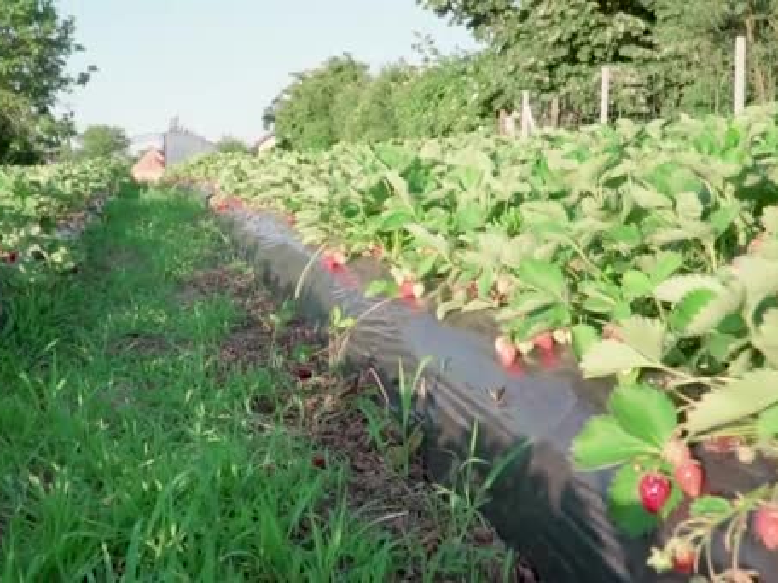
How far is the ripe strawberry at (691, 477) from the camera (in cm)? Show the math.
Edge pixels: (691, 457), (691, 498)
True size ≈ 5.4 cm
Size in pixels = 498 - 457 = 41 px
Focal length ≈ 930 px
Distance from the camera = focal length × true size / size in pixels = 930 × 5.4 / 41 = 122.5 cm
